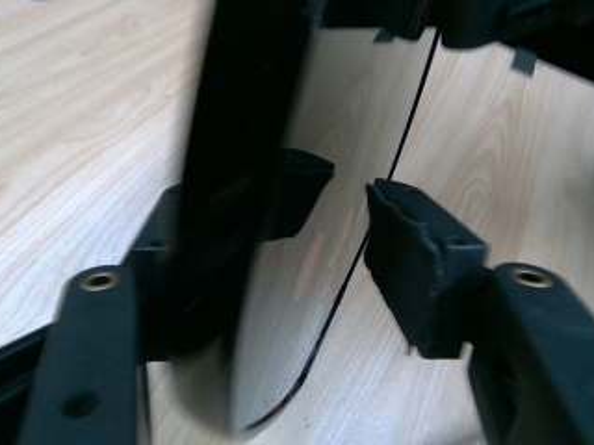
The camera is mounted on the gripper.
Of the surface at (210, 299) and the surface at (349, 295), which has the smaller depth? Answer: surface at (210, 299)
At what distance from the camera does the surface at (260, 419) appear? Use inches. Number only. Answer: 6.7
How much farther off is the surface at (503, 91) than the surface at (129, 134)? Use inches. Number only. Answer: 5.1
Depth of the surface at (581, 245) from the viewer? Use inches. Number only. Answer: 11.1
